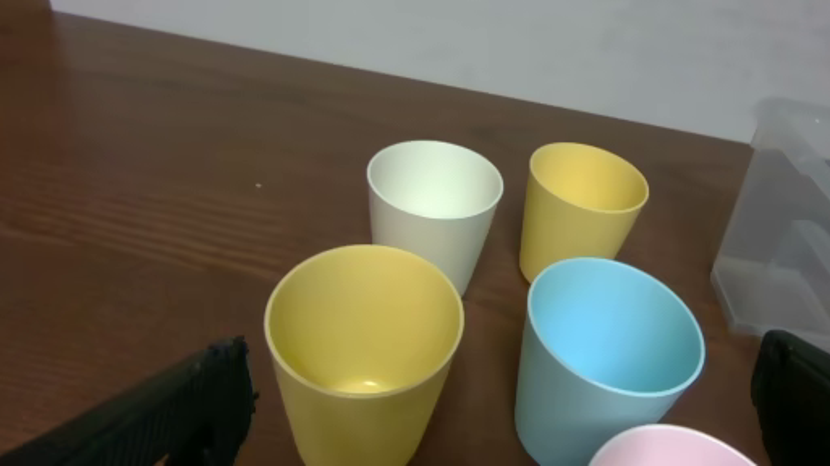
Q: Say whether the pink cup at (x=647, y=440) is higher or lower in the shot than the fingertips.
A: Lower.
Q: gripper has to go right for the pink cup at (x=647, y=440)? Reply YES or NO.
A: YES.
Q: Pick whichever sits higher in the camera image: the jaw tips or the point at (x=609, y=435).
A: The jaw tips.
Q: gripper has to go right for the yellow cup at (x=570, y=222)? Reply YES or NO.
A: YES.
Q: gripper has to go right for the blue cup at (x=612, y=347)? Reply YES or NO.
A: YES.
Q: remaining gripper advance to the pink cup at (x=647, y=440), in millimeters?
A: 65 mm.
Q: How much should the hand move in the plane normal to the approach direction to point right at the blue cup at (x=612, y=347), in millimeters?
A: Right 63 mm, then down 127 mm.
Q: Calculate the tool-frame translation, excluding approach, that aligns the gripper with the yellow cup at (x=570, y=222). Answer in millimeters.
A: Right 46 mm, then down 86 mm.
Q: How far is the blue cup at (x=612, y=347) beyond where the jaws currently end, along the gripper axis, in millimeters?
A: 135 mm.
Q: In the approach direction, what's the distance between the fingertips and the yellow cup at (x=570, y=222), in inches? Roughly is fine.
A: 8 in.
